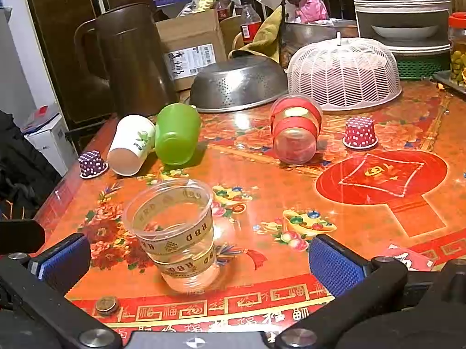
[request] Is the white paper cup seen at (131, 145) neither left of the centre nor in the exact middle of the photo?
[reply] No
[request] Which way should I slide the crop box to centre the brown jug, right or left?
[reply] Left
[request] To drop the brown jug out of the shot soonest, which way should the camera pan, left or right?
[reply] Right
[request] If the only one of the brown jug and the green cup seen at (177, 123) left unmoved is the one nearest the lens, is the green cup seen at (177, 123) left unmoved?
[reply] Yes
